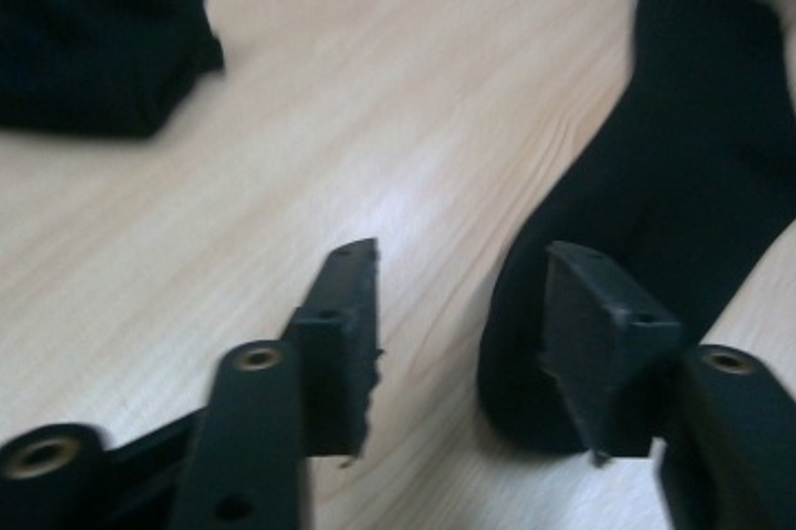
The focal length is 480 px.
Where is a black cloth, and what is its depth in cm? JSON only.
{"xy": [702, 171], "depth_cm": 18.7}
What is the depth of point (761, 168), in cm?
19.1
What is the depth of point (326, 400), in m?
0.08
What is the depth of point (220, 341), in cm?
14.1
